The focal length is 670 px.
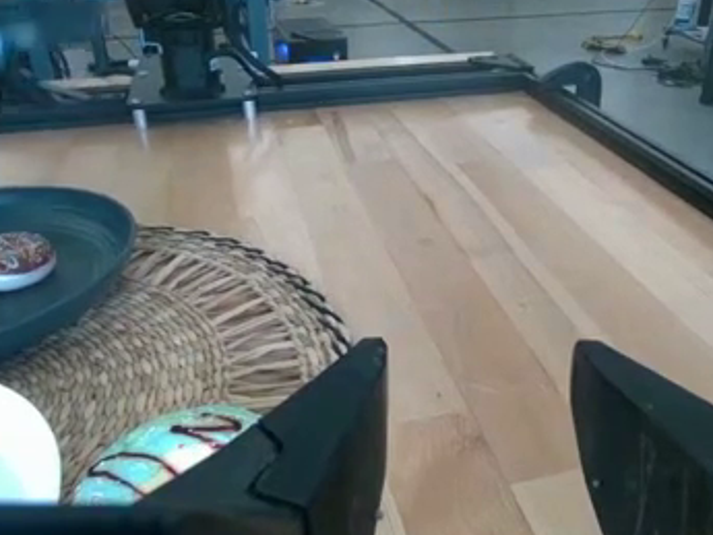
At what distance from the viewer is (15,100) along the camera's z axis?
27.09 inches

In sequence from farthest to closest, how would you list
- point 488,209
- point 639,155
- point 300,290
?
point 639,155 → point 488,209 → point 300,290

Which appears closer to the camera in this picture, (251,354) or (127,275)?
(251,354)

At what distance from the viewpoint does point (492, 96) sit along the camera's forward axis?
2.514 ft

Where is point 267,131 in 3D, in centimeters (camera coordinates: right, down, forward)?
(-8.5, -13.3, 67.0)

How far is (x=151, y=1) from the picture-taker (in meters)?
0.636

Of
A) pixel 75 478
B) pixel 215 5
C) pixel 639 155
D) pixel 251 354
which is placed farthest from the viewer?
pixel 215 5

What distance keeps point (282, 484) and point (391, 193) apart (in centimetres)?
47.5

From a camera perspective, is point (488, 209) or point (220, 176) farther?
point (220, 176)

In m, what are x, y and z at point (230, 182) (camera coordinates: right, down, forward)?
(-0.102, -0.069, 0.561)

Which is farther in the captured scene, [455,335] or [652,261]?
[652,261]

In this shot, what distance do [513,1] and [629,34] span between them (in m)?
0.872

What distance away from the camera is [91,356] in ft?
1.135

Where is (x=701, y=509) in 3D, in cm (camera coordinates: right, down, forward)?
(3.4, 2.4, 6.3)

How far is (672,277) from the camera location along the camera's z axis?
1.332ft

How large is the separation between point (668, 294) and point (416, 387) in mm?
175

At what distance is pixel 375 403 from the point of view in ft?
0.315

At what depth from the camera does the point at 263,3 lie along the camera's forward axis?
187.4 cm

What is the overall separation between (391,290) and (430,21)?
3452 mm

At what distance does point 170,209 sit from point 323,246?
13.5 cm

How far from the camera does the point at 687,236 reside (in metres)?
0.452

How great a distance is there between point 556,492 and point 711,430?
21.2 cm

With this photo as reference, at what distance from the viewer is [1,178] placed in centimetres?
58.2
